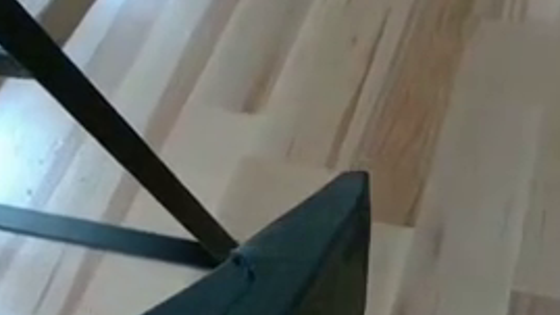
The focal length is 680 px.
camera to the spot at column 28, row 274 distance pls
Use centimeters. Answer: around 33.4 cm
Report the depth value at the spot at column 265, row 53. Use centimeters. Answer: around 35.8 cm
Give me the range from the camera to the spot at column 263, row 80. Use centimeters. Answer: around 34.8 cm
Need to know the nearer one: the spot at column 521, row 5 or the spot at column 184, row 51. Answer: the spot at column 521, row 5
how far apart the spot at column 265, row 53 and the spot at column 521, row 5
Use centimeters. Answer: around 13.4 cm
